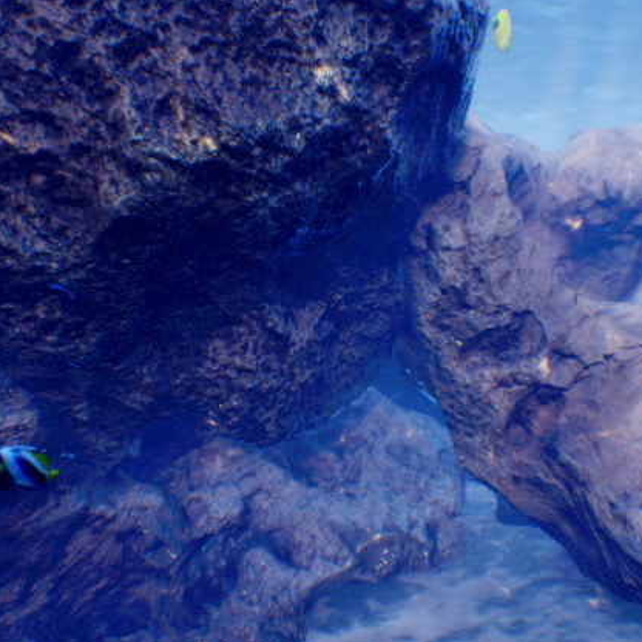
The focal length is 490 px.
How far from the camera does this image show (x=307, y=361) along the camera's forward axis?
5.40 m

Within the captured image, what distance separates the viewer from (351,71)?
354cm

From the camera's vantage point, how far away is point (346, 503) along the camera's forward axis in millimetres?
6513

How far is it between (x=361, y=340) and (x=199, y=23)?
12.7ft

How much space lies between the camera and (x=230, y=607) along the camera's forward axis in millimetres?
5456

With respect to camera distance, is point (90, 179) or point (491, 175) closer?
point (90, 179)

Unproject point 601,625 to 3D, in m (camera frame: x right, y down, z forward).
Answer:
(2.34, 2.54, 4.23)

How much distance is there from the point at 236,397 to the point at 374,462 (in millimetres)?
3024

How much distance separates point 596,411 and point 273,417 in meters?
3.37

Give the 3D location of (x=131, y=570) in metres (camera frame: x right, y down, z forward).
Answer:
(-2.04, 2.68, 5.40)

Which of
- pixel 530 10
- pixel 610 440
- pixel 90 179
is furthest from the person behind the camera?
pixel 530 10

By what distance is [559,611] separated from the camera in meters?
4.59

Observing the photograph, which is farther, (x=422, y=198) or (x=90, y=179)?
(x=422, y=198)

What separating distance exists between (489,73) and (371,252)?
22.7 m

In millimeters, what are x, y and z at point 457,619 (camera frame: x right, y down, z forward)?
(1303, 2848, 4827)

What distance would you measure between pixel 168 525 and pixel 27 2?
5.06 meters

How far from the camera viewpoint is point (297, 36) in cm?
331

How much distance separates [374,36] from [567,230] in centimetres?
481

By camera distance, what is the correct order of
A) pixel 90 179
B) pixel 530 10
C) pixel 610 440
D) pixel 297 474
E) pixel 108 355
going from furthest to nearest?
pixel 530 10
pixel 297 474
pixel 610 440
pixel 108 355
pixel 90 179

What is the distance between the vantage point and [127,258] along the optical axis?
360 cm

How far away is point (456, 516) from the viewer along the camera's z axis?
6702 millimetres

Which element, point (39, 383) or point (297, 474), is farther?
point (297, 474)

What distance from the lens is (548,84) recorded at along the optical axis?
79.9 ft
